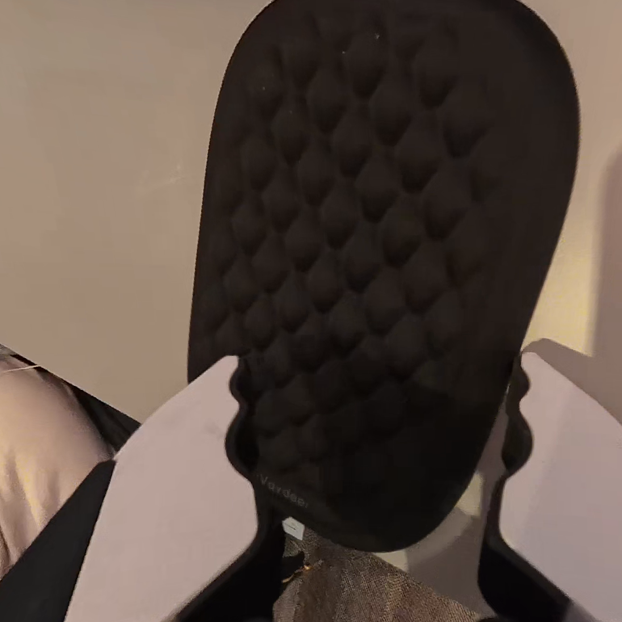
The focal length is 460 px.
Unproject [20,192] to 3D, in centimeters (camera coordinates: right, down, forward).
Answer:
(-15.6, -6.0, 29.5)

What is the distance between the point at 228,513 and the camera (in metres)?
0.076

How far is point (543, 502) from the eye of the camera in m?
0.070

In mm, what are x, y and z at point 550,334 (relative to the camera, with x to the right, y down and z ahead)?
(74, 7, 131)

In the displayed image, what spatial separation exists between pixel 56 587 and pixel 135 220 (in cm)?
19.6

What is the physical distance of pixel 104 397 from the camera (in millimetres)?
273

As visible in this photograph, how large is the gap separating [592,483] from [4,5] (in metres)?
0.338

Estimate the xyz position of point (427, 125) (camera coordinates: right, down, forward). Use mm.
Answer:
(35, -52, 137)

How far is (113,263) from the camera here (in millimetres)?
254

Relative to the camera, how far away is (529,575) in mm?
58

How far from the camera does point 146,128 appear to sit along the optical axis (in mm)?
230

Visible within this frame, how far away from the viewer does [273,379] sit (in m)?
0.181

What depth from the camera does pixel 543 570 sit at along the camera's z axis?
0.058m

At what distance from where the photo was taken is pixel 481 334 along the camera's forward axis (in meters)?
0.131
